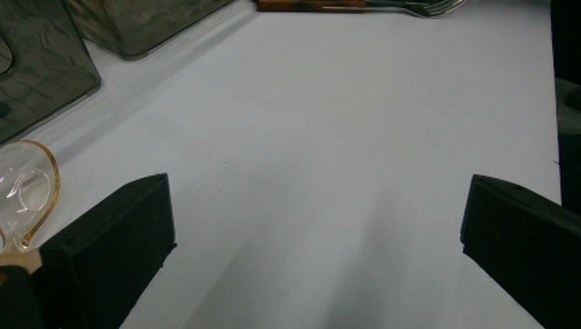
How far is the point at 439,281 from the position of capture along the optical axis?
0.423 feet

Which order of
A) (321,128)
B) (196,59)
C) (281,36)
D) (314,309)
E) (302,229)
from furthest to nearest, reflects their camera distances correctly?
(281,36) > (196,59) > (321,128) > (302,229) > (314,309)

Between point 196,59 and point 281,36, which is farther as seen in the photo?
point 281,36

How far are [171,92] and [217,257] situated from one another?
4.39 inches

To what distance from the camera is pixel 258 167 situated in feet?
0.513

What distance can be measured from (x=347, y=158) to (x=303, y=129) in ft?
0.102

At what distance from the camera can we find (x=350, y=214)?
145 mm

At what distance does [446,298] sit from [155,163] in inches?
5.86

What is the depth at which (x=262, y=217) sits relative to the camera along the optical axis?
0.140 m

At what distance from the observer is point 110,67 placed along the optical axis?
19.4cm

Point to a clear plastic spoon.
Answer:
(23, 191)

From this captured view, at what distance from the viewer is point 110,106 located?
173 mm

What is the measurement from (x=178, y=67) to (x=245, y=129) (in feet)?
0.240

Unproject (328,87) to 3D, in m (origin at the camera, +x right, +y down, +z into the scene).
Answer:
(0.026, -0.053, 0.203)

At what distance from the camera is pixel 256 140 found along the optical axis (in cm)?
16.8

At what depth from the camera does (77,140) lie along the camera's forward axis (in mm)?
156

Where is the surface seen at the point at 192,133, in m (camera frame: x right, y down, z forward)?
(-0.055, -0.017, 0.166)

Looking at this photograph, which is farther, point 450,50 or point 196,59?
point 450,50
